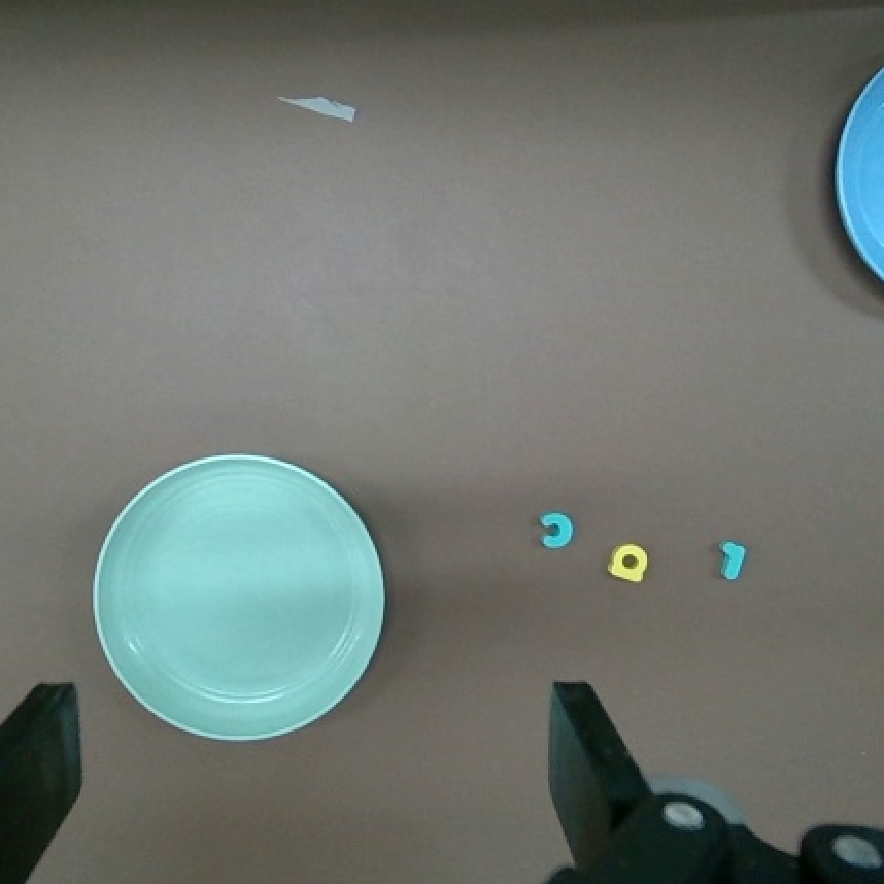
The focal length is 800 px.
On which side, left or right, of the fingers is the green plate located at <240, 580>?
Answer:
Left, I think.
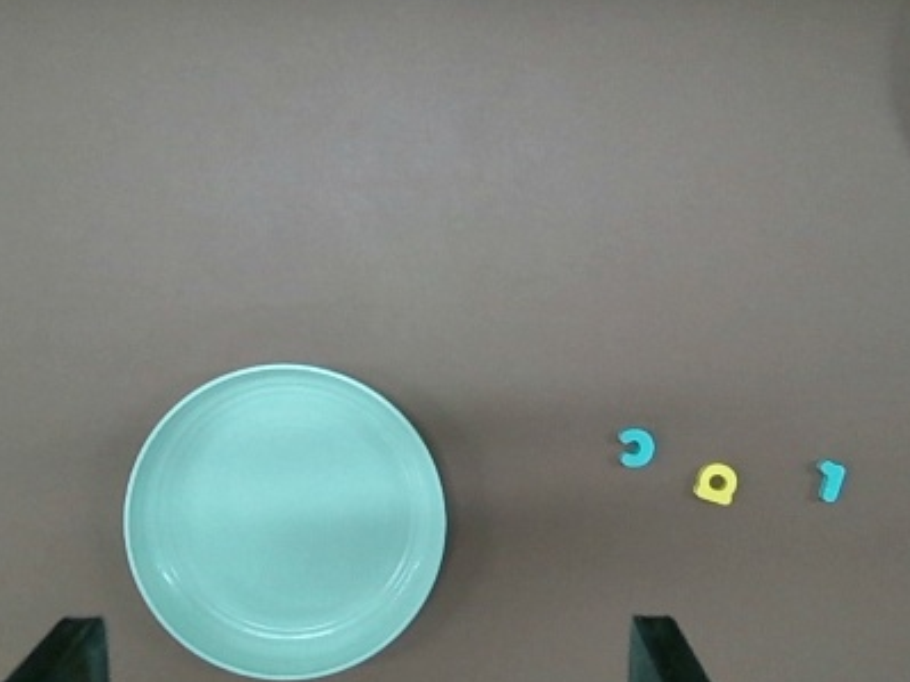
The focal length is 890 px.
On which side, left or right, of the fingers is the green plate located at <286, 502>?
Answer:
Left, I think.
